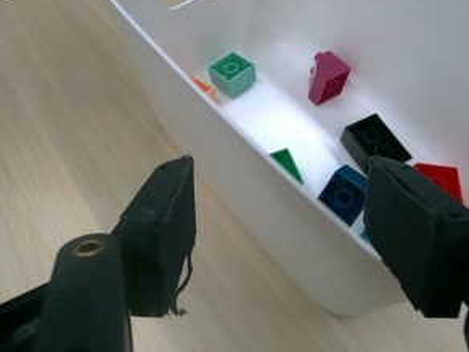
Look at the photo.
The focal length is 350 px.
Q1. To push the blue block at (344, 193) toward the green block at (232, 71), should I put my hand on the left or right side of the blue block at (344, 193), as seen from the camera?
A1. Right.

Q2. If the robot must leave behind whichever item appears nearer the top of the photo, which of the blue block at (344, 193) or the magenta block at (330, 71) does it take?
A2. The blue block.

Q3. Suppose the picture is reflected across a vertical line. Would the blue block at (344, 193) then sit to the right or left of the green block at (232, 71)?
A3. Left.

